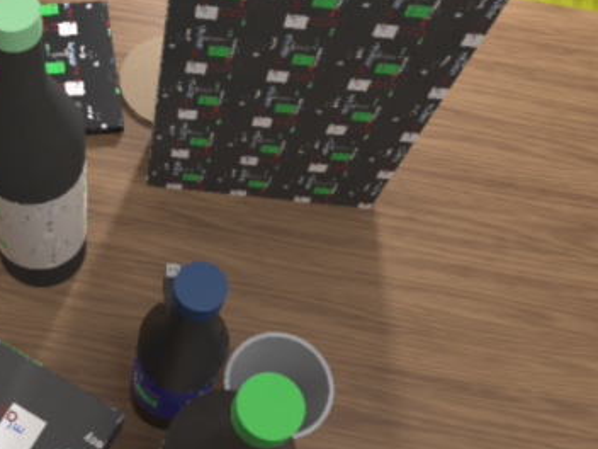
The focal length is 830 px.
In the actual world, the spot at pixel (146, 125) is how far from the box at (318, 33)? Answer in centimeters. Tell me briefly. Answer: 25.6 cm or so.
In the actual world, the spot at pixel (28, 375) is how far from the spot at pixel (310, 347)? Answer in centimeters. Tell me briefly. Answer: 20.9 cm or so.
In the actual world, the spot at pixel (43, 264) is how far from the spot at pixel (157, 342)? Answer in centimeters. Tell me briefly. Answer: 17.1 cm or so.
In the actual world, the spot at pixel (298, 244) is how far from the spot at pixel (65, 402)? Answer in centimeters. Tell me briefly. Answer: 25.5 cm or so.
